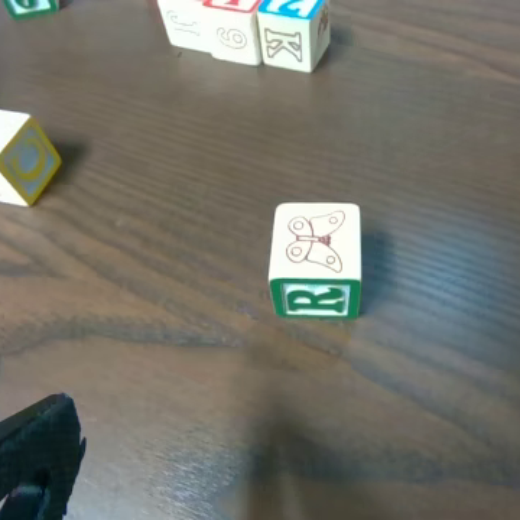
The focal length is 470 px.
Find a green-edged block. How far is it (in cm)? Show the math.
Pixel: (306, 296)
Edge pixels: (272, 299), (360, 299)
Size in the image = 360 − 272 = 88 px
Real size ≈ 3.0 cm
Depth = focal length × real size ÷ size in the image = 470 × 3.0 ÷ 88 = 16.0 cm
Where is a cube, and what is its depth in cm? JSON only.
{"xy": [239, 31], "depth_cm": 24.2}
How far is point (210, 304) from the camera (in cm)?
17.9
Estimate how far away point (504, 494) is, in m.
0.138
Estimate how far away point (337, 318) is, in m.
0.172
